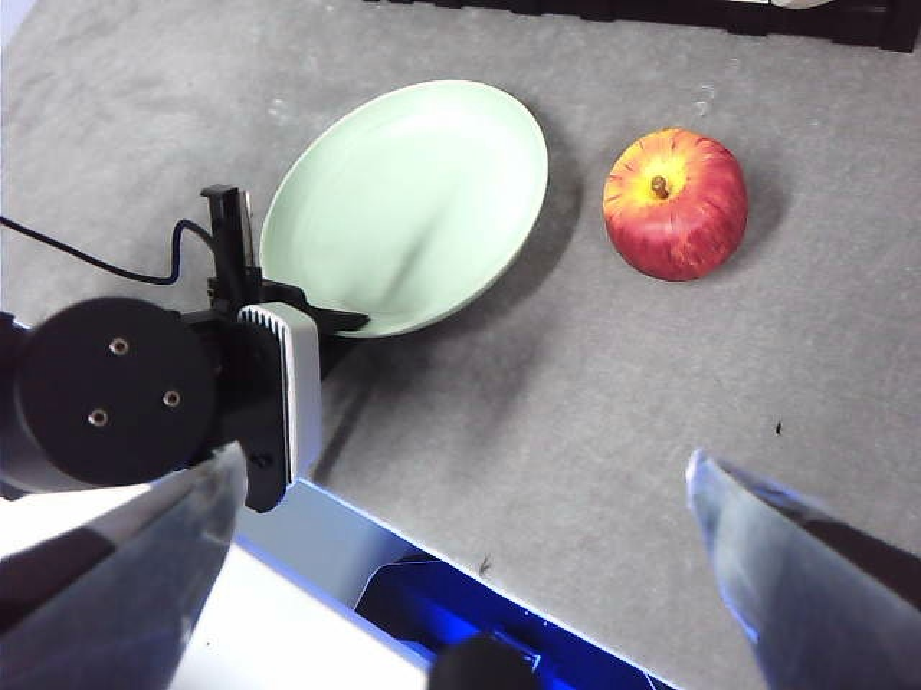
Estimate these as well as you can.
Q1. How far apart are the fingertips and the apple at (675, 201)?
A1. 0.220 m

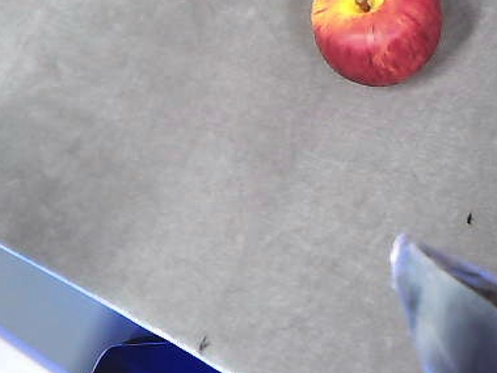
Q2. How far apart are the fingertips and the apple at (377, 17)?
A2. 0.221 m

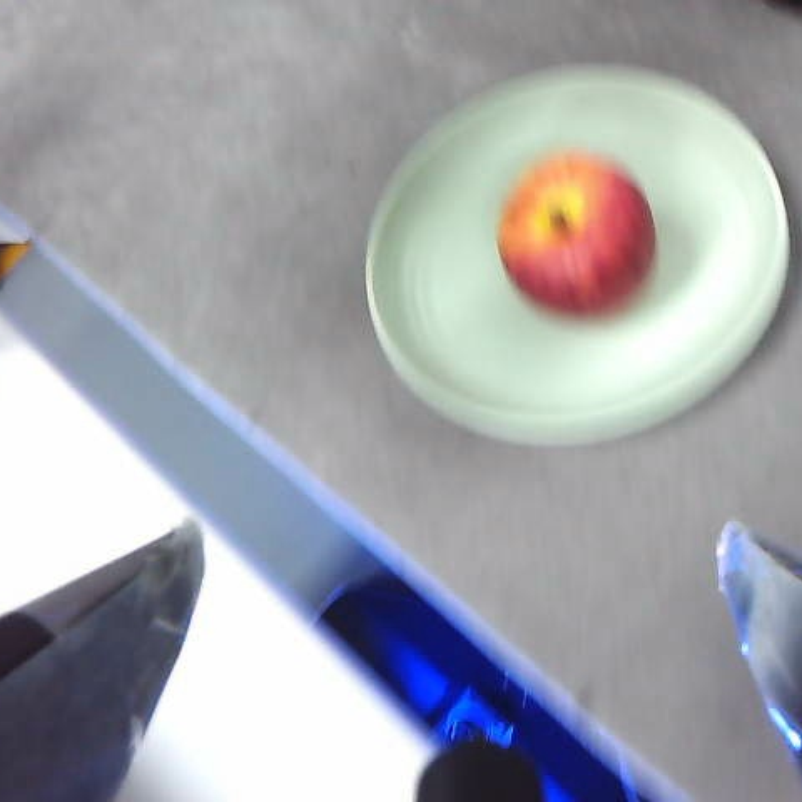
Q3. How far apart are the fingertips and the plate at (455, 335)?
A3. 0.260 m

